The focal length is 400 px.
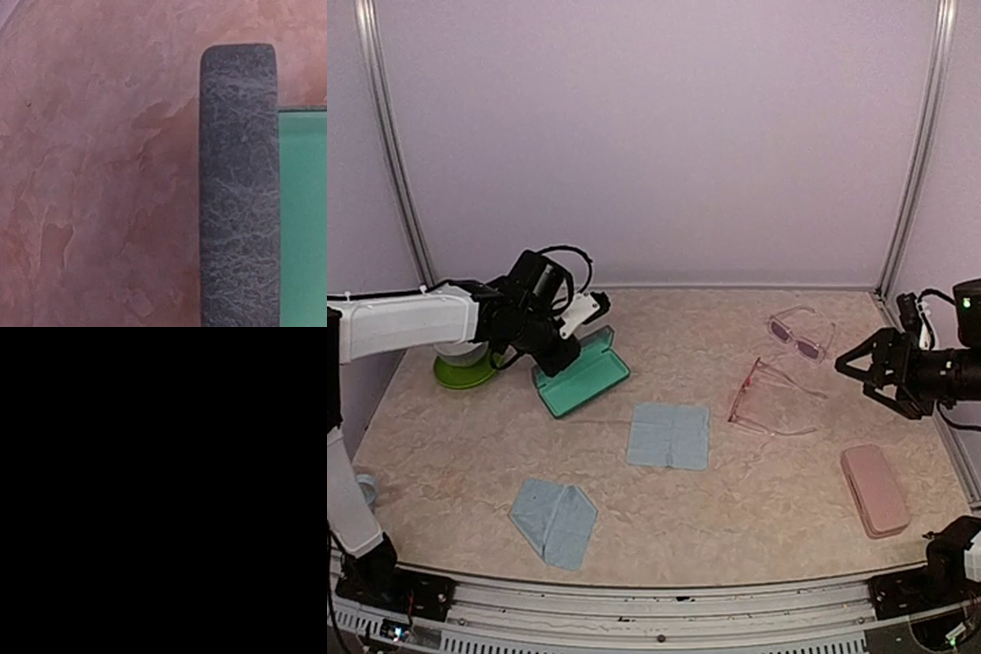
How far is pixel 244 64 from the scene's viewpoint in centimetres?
8.3

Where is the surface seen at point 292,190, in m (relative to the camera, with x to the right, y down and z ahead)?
(0.050, 0.010, 0.149)

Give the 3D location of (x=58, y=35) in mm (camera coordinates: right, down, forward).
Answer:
(-87, -102, 304)

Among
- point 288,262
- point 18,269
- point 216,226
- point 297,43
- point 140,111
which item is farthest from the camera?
point 18,269

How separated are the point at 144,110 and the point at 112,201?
0.198 feet

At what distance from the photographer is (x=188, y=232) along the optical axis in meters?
0.222

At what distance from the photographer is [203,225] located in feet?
0.265

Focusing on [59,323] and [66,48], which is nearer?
[59,323]

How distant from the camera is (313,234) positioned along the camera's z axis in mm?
145

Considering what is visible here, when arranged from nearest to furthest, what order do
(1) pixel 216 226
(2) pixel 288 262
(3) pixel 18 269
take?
(1) pixel 216 226
(2) pixel 288 262
(3) pixel 18 269

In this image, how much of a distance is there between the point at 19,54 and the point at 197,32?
0.170 m

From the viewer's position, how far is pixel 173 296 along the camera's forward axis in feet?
0.722

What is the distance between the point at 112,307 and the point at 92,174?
8.6cm

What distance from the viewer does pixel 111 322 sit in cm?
23.8

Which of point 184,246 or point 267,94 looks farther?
point 184,246

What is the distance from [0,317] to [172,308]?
162 mm

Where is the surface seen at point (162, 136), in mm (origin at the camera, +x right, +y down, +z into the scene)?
(-1, -16, 240)

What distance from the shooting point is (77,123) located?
0.276 meters

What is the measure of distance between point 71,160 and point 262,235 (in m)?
0.214

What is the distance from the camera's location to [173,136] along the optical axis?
0.236 meters

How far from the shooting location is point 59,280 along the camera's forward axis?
0.862ft

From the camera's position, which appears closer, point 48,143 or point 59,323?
point 59,323

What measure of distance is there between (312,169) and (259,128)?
0.256 ft
